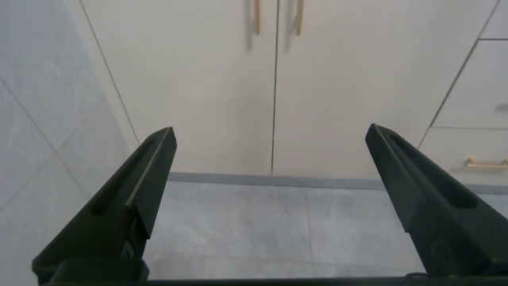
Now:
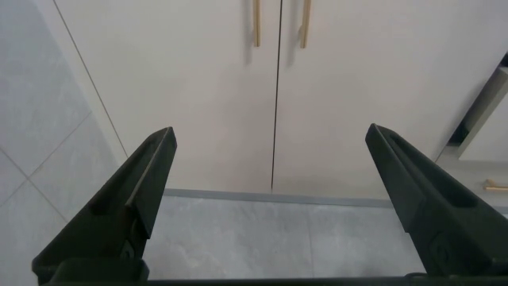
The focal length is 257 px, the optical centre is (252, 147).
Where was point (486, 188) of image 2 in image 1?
[468, 165]
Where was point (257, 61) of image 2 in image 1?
[258, 48]
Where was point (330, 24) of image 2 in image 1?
[322, 13]
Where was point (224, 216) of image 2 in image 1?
[227, 199]
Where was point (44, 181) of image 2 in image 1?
[67, 157]
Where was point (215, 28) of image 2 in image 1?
[220, 18]
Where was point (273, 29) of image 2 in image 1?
[272, 19]
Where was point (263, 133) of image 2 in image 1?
[264, 116]
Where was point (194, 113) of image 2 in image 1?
[201, 97]
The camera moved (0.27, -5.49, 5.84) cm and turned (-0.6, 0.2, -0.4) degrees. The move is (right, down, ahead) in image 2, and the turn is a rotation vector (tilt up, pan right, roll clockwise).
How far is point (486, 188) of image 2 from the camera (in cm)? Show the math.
Same point in image 1: (468, 165)
Lens distortion: too large to triangulate
Depth by eye ≈ 68.2 cm
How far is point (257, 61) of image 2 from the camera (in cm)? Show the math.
Same point in image 1: (258, 48)
Lens distortion: small
With the camera's turn undone = (258, 48) rotated by (0.6, -0.2, 0.4) degrees = (258, 45)
Parallax in y = 45 - 61 = -16 px
Pixels from centre = 45 - 147 = -102 px
Depth = (focal length × move down - pixels from centre × move ahead) / parallax = (257 × (-5.49) - (-102) × 5.84) / (-16) = (-1410.93 - (-595.68)) / (-16) = -815.25 / (-16) = 51.0 cm
